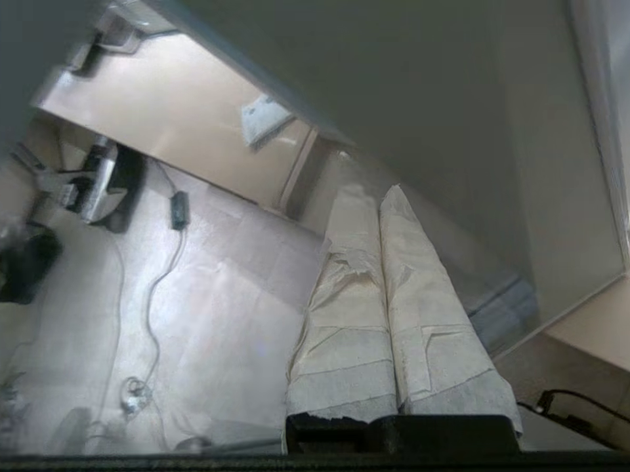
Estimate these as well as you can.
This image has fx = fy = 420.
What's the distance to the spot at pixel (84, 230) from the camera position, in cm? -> 258cm
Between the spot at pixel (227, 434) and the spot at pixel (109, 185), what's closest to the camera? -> the spot at pixel (227, 434)
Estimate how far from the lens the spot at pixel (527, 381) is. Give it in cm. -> 106cm
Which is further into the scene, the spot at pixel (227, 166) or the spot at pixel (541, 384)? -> the spot at pixel (541, 384)
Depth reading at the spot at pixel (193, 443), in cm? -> 184cm
